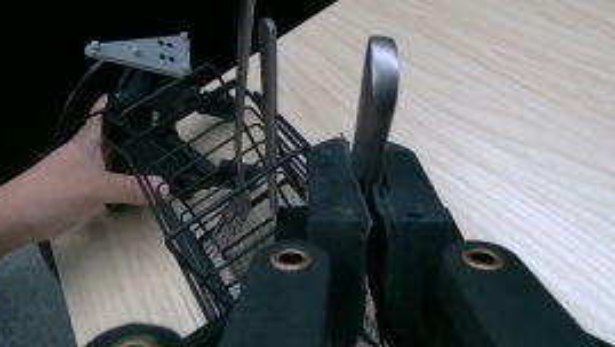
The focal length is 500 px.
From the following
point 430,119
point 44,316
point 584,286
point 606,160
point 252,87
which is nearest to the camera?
point 584,286

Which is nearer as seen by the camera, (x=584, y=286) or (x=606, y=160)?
(x=584, y=286)

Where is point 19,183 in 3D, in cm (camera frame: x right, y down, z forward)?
(-21.2, 0.7, 36.8)

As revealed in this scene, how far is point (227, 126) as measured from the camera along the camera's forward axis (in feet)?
1.594

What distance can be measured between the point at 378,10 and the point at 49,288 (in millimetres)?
1194

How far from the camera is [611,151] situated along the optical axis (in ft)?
1.127

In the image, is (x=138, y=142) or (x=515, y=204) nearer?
(x=515, y=204)

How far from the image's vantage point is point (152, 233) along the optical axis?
425mm

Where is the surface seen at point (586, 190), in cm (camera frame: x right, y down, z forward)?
(18.7, 1.1, 33.1)

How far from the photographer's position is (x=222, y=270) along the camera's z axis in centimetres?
37.2

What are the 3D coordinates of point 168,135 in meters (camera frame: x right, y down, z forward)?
(-0.111, -0.030, 0.396)

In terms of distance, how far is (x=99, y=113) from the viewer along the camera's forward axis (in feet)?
1.248

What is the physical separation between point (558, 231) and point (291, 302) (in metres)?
0.306

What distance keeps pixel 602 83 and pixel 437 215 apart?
1.240 feet

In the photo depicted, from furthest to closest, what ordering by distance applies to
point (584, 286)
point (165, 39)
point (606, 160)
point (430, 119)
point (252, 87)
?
1. point (252, 87)
2. point (430, 119)
3. point (165, 39)
4. point (606, 160)
5. point (584, 286)

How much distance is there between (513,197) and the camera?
345 mm

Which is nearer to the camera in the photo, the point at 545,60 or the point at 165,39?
the point at 165,39

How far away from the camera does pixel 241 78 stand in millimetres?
287

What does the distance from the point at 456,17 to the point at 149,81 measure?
0.304 metres

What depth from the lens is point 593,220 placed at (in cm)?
31.7

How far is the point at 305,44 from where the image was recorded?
1.750 ft

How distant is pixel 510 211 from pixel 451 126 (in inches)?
3.58

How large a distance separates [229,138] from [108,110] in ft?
0.403
